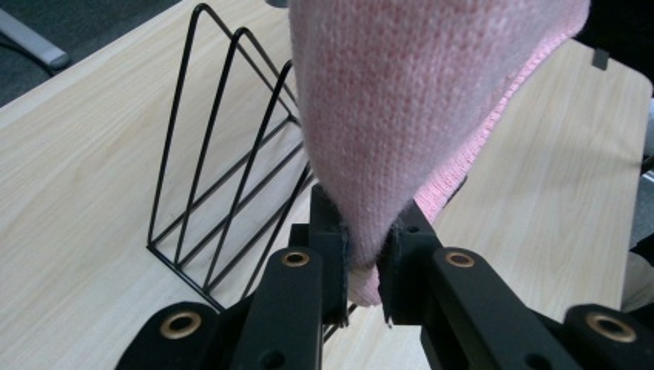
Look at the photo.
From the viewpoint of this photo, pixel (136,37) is three hundred ninety-four millimetres away.
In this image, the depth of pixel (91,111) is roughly three hundred thirty-nine millimetres.
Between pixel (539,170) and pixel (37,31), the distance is one thousand six hundred fourteen millimetres.
